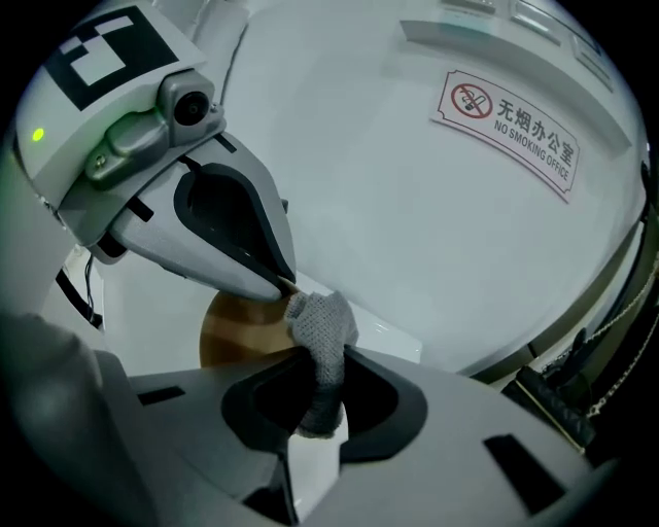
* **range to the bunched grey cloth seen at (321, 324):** 93 millimeters
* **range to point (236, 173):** 78 millimeters
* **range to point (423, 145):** 180 millimeters
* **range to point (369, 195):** 253 millimeters
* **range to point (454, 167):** 169 millimeters
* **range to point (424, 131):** 170 millimeters
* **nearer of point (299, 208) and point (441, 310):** point (441, 310)
